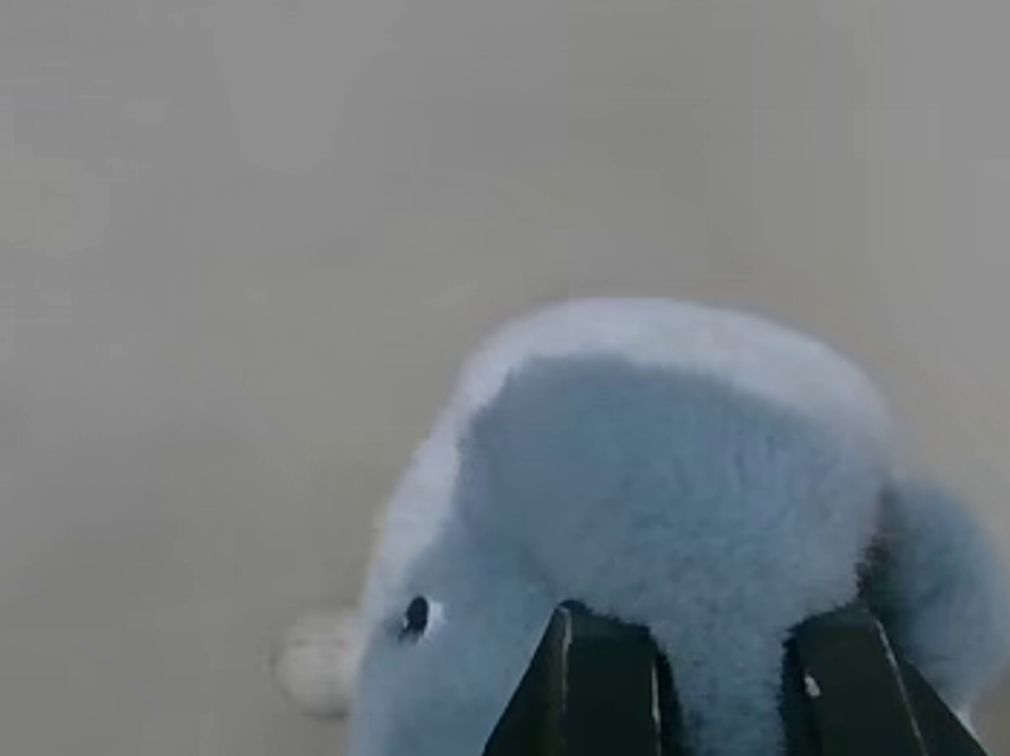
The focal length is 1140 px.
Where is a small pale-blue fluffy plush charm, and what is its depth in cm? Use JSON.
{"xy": [659, 497], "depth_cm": 8.6}
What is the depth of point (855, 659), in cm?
7.7
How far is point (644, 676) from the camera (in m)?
0.075
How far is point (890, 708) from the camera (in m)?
0.073
